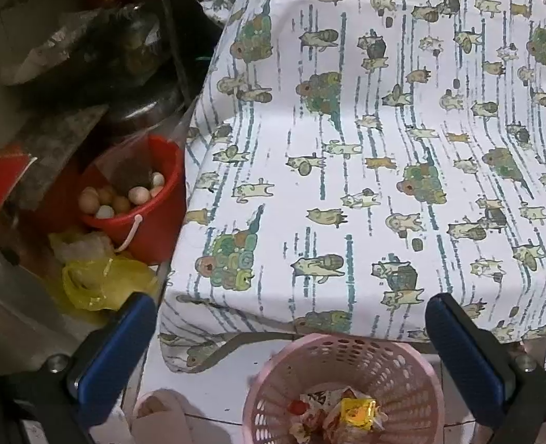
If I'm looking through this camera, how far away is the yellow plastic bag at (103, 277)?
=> 18.8 inches
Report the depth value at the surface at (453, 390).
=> 19.1 inches
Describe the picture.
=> A patterned white cloth hangs over something in a cluttered space, with a pink basket holding some crumpled items below it and a red bucket of roundish objects to the left, while two dark gripper fingers show at the sides.
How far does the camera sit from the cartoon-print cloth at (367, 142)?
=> 17.2 inches
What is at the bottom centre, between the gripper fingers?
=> A pink plastic basket
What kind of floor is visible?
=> The floor looks pale and smooth, in what seems to be a home.
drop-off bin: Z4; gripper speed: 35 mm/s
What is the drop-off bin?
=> The drop-off bin is Z4.
